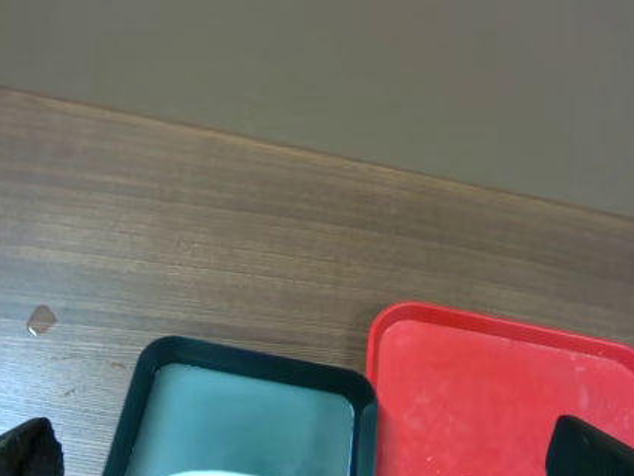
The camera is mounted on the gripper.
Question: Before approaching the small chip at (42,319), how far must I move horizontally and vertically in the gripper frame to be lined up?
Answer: 221 millimetres left and 144 millimetres down.

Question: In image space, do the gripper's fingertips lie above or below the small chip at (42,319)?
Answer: Below.

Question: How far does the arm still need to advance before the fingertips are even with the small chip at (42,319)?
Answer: Approximately 278 millimetres.

